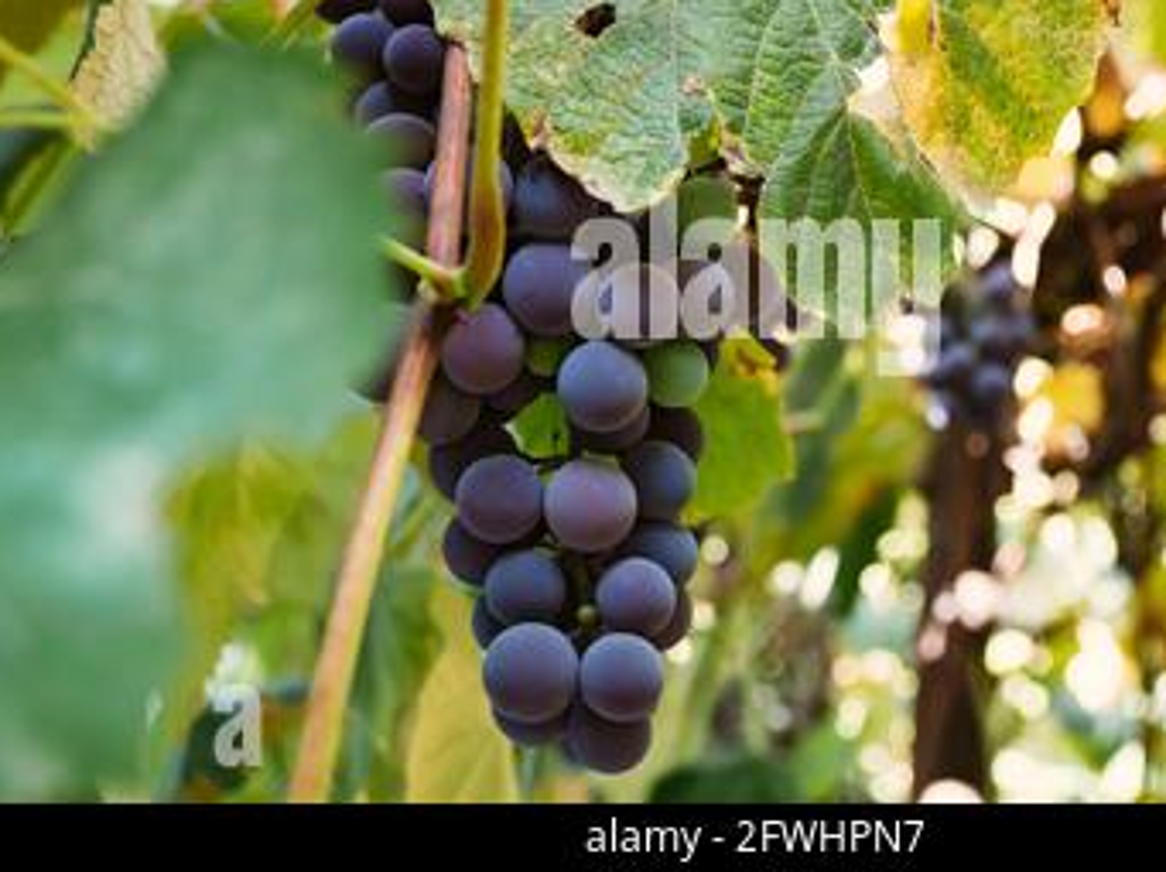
Operator: Width across the dark blue grape near [531, 671], please. Give it in millimeters. Roughly is fine.
Robot: 17
Operator: Tell me the distance from the camera to the vine stem near [388, 459]. Give it in millimeters. Roughly is fine.
Robot: 505
